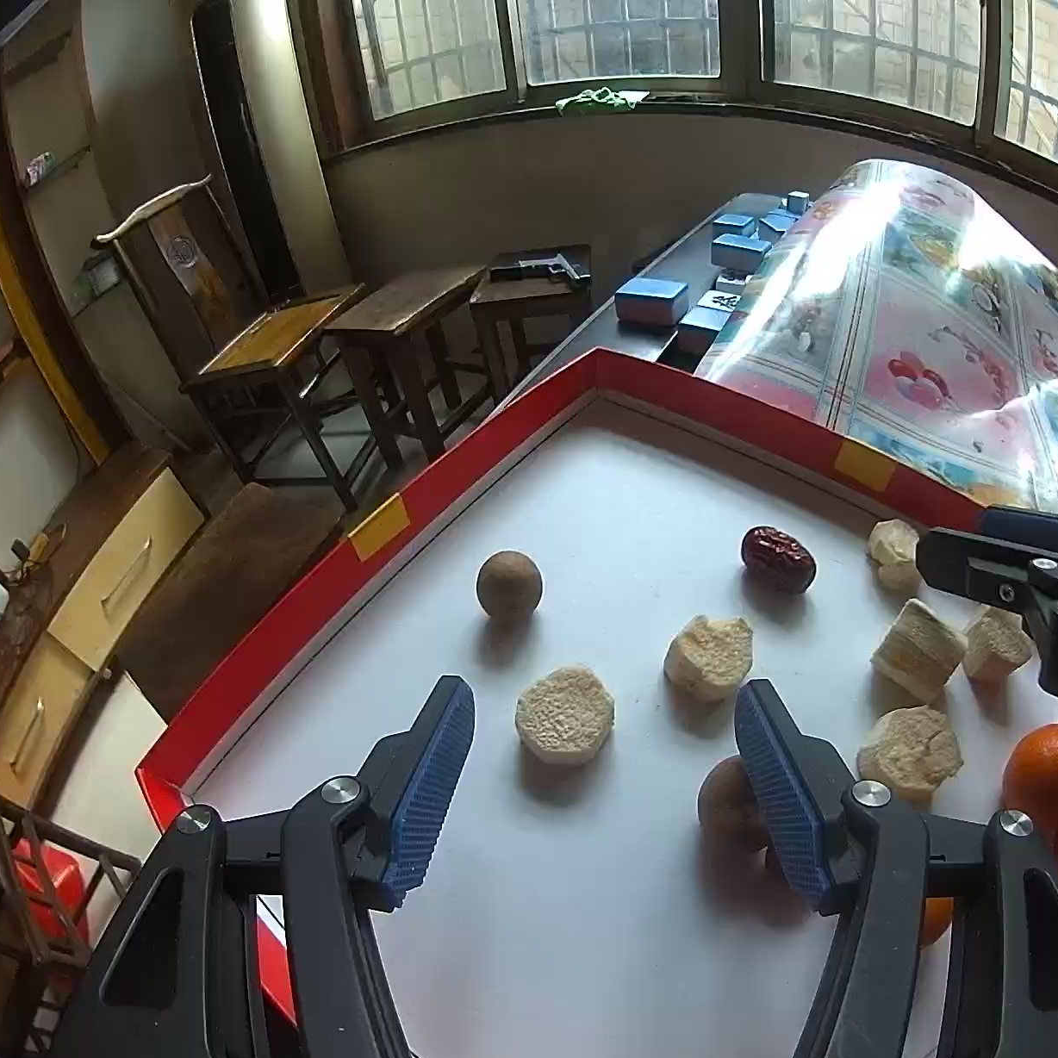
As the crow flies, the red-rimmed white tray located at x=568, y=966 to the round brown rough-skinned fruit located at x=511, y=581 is 114 millimeters.
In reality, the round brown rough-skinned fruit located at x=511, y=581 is 21 millimeters wide.
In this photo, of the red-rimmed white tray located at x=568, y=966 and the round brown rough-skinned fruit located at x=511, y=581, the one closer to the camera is the red-rimmed white tray.
